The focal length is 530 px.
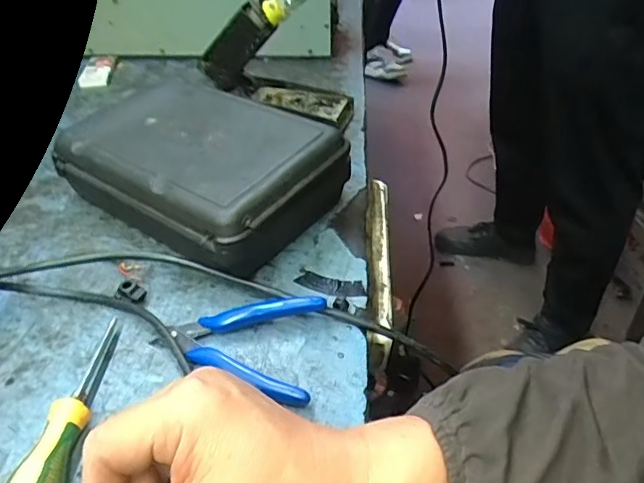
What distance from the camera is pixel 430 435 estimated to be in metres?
0.266

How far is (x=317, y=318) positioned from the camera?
391mm

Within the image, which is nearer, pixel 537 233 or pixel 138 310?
pixel 138 310

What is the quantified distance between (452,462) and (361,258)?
0.688 ft

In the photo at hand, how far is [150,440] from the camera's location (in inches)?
8.92

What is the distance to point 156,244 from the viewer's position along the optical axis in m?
0.462

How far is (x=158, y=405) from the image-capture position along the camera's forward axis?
0.232m

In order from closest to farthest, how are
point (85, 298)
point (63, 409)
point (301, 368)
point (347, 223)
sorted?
1. point (63, 409)
2. point (301, 368)
3. point (85, 298)
4. point (347, 223)

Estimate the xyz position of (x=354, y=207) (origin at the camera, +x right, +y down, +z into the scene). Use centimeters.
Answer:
(3.0, -3.2, 50.0)

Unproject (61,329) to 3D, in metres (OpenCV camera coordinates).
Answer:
(-0.191, 0.065, 0.388)

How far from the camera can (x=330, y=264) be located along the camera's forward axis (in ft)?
1.440

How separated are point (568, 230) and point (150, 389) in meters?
1.033

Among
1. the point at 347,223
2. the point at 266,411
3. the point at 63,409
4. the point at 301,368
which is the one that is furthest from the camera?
the point at 347,223

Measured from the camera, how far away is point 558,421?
0.896ft

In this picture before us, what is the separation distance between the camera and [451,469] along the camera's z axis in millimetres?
258

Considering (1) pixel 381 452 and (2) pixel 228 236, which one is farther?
(2) pixel 228 236

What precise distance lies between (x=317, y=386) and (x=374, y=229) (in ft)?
0.680

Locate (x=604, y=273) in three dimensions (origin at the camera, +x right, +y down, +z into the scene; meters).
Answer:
(0.657, 0.073, 1.232)

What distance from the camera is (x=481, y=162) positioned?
2078 millimetres

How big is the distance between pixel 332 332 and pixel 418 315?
1067mm

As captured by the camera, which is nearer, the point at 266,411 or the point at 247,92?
the point at 266,411

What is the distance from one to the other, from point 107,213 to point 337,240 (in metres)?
0.218

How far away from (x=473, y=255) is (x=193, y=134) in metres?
1.340
